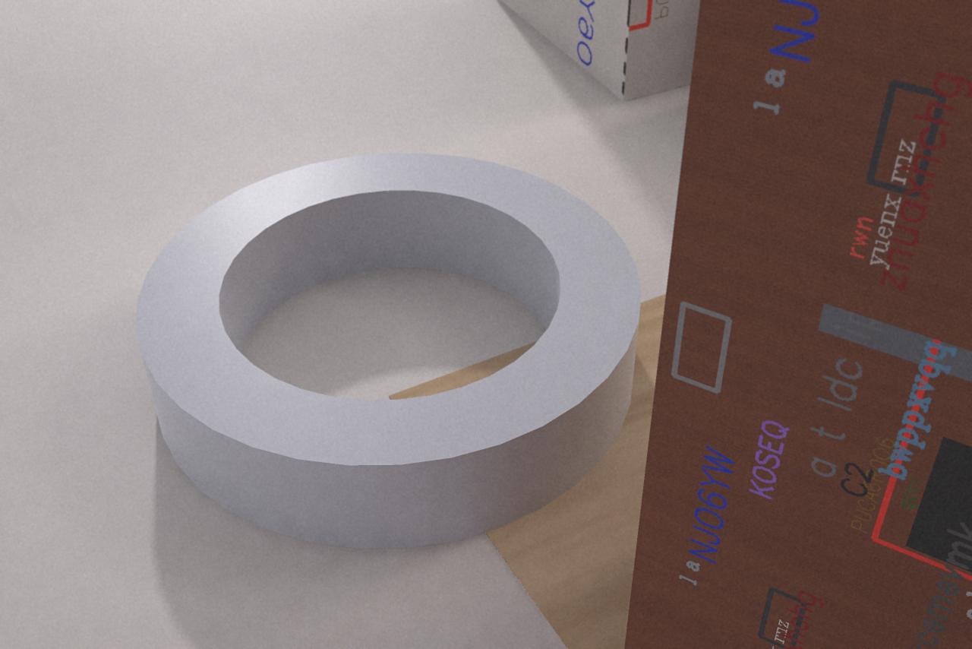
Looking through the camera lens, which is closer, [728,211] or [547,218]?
[728,211]

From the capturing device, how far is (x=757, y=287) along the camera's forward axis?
0.133 m

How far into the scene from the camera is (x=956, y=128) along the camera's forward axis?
0.362 ft

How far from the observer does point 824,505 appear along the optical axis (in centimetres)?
14.6

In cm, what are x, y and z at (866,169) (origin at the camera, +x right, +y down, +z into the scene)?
(3.9, -1.6, 11.7)

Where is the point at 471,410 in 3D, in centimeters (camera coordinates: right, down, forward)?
(-0.3, 1.7, 22.8)

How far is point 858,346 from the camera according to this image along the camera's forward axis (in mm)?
130

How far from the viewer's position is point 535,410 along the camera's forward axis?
0.228m

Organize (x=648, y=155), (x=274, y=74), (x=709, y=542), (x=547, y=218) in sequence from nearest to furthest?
(x=709, y=542) < (x=547, y=218) < (x=648, y=155) < (x=274, y=74)

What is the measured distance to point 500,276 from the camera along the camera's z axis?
294mm

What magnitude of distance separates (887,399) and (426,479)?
107 mm

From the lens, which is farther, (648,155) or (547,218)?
(648,155)

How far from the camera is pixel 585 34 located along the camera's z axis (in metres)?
0.380

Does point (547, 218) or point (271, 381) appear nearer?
point (271, 381)

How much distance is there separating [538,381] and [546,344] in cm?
1.1

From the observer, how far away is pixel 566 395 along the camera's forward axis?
0.231m

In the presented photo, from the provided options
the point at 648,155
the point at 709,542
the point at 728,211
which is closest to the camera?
the point at 728,211

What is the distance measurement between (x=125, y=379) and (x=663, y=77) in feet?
0.645

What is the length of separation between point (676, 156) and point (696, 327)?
0.701 feet

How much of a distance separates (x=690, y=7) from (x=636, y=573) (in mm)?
234

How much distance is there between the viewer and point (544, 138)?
0.355 m

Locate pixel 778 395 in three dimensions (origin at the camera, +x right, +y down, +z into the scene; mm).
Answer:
(35, 9, 140)

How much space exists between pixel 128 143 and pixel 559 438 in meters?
0.192
